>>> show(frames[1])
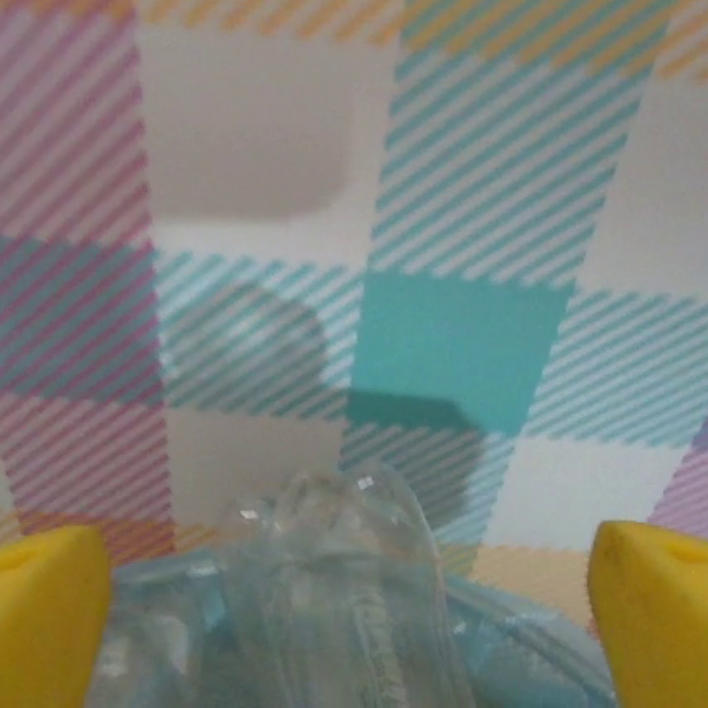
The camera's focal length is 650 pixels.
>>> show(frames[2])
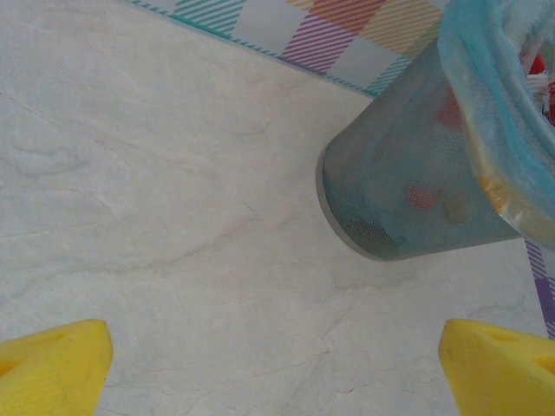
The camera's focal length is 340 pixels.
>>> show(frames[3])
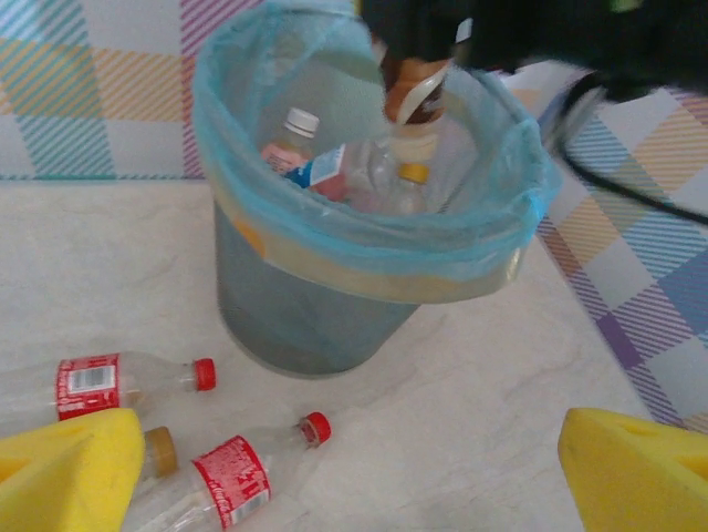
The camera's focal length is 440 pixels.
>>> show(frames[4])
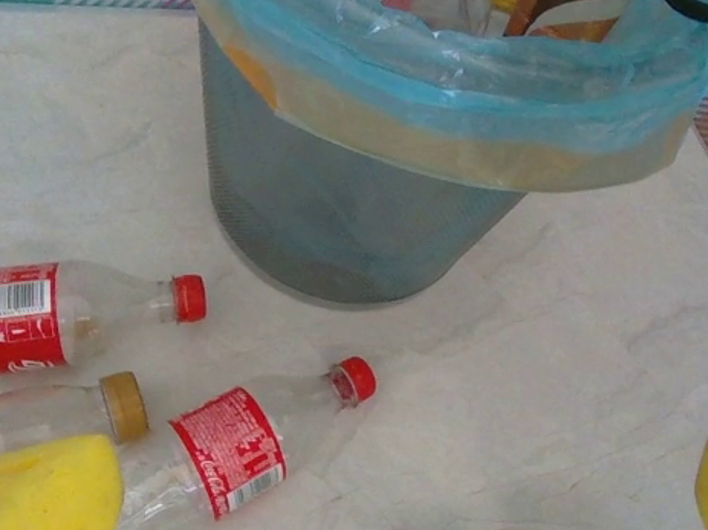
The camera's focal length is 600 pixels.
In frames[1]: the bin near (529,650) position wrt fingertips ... right: 6.0 centimeters, down: 11.7 centimeters, forward: 7.1 centimeters
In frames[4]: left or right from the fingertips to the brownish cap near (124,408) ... left
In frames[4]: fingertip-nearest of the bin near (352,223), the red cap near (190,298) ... the bin
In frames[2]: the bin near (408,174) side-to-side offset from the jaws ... right: 13.9 centimeters
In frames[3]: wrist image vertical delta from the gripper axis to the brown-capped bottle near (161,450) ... down: 22.4 centimeters
